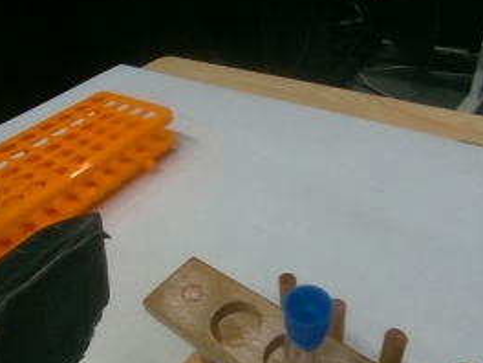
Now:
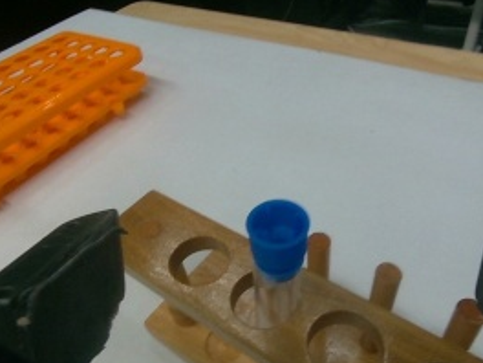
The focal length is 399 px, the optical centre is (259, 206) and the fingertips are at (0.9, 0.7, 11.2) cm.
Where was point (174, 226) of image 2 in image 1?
[214, 291]
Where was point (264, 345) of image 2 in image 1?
out of view
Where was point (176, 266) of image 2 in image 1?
[215, 326]
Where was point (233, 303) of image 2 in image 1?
[265, 362]
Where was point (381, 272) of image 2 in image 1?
[389, 336]
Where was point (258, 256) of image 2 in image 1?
[291, 331]
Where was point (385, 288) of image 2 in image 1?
[392, 351]
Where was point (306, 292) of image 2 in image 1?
[327, 355]
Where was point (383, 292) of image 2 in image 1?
[391, 355]
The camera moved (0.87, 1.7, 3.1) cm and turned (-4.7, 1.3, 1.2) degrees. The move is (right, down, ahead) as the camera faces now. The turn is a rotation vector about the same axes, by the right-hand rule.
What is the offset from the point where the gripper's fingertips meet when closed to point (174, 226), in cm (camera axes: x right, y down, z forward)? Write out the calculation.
Same point in image 1: (214, 291)
Lens distortion: small
Corrected for the turn = (214, 291) rotated by (4.7, -1.3, -1.2) degrees = (207, 258)
Disparity in x = 207 - 174 = 33 px
Pixels from centre = 207 - 259 = -52 px
Depth = (focal length × move right - pixels from centre × move ahead) / disparity = (399 × 0.87 - (-52) × 3.1) / 33 = (347.13 - (-161.2)) / 33 = 508.33 / 33 = 15.4 cm
Right of the camera = (x - centre x) × depth / focal length = (174 - 259) × 15.4 / 399 = -3.3 cm
Down from the camera = (y - centre y) × depth / focal length = (226 - 206) × 15.4 / 399 = 0.8 cm
Offset = (right, down, depth) - fingertips = (-3.3, 0.8, 15.4) - (0.9, 0.7, 11.2) = (-4.2, 0.1, 4.2) cm
If I closed now, would that point be between the fingertips? no
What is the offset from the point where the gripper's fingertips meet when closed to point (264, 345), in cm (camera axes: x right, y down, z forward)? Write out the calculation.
Same point in image 1: out of view, so can't triangulate
Estimated depth ≈ 12.2 cm
Right of the camera = (x - centre x) × depth / focal length = (264 - 259) × 12.2 / 399 = 0.2 cm
Down from the camera = (y - centre y) × depth / focal length = (345 - 206) × 12.2 / 399 = 4.3 cm
Offset = (right, down, depth) - fingertips = (0.2, 4.3, 12.2) - (0.9, 0.7, 11.2) = (-0.7, 3.6, 1.0) cm
If I closed now, would that point be between the fingertips? no
